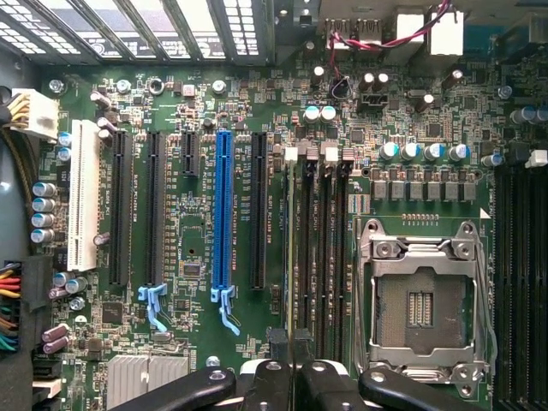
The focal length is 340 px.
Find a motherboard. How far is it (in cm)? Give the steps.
Position in the image: (253, 205)
Opposite edges: (33, 232), (494, 230)
Span in the image = √((494 - 33)² + (232 - 230)²) = 461 px
Physical span ≈ 27.2 cm
Distance = focal length · physical span / span in the image = 340 · 27.2 / 461 = 20.1 cm
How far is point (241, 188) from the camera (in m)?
0.202
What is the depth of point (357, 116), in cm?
20.2
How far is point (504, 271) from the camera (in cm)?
19.7
